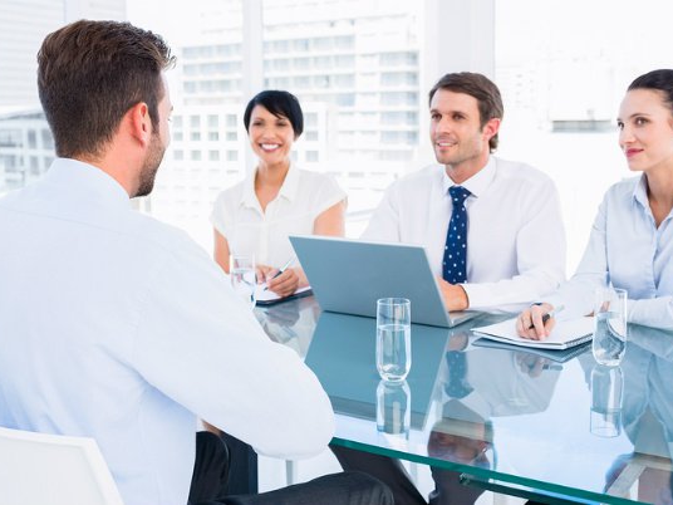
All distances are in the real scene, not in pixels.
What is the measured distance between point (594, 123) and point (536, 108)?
296 millimetres

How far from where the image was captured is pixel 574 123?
3.87m

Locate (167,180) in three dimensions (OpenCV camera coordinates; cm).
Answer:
(-107, -46, 534)

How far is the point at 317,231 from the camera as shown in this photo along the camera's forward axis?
3325 millimetres

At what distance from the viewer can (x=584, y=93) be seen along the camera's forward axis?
12.6 ft

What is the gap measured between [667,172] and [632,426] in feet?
4.32

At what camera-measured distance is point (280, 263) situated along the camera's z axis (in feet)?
10.9

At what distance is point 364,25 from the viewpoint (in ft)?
15.0

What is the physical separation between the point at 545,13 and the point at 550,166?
712mm

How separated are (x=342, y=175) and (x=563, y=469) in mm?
3636

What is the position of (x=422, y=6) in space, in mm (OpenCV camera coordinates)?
(448, -1279, 4346)

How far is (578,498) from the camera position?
3.85 feet

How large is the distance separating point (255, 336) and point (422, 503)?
1.18 metres

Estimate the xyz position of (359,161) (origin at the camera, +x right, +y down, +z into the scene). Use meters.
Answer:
(0.13, -0.51, 4.71)

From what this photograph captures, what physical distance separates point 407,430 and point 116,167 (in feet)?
2.14

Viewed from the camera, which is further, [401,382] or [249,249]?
[249,249]

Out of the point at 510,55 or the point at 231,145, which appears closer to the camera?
the point at 510,55

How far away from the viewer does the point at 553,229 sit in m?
2.71

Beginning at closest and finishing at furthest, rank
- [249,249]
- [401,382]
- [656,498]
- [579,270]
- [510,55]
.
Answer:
[656,498]
[401,382]
[579,270]
[249,249]
[510,55]

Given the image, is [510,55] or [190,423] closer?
[190,423]

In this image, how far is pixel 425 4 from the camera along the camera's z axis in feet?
14.2

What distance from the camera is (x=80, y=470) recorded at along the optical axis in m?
1.05

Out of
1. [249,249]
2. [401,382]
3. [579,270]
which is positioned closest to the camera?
[401,382]
